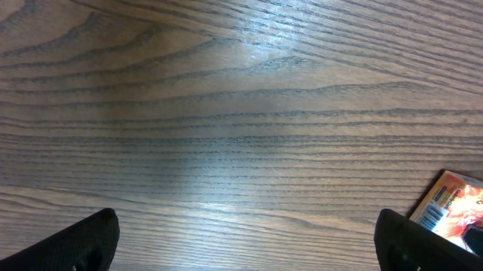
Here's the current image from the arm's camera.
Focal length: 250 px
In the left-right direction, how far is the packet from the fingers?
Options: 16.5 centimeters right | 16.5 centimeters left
16.5 centimeters right

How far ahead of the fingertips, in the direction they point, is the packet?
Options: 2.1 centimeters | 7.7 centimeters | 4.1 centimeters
7.7 centimeters

